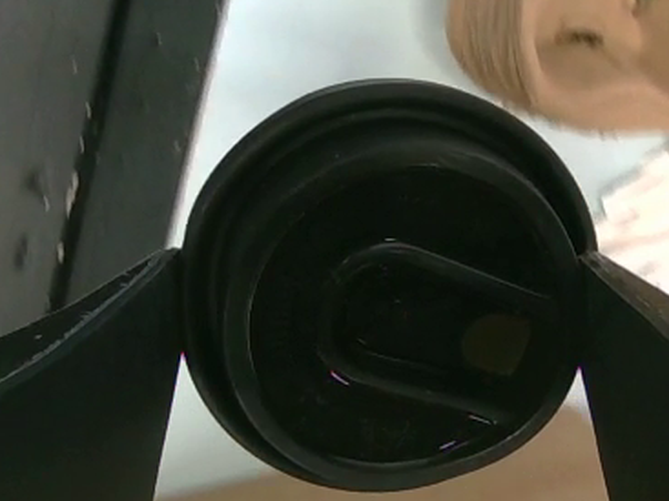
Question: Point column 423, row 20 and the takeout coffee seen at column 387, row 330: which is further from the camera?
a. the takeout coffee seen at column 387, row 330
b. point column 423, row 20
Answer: b. point column 423, row 20

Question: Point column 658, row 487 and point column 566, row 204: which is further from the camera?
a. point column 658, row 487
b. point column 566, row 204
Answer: b. point column 566, row 204

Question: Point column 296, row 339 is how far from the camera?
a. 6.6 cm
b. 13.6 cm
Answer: b. 13.6 cm

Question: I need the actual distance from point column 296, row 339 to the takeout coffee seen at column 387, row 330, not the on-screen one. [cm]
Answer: 1.7 cm

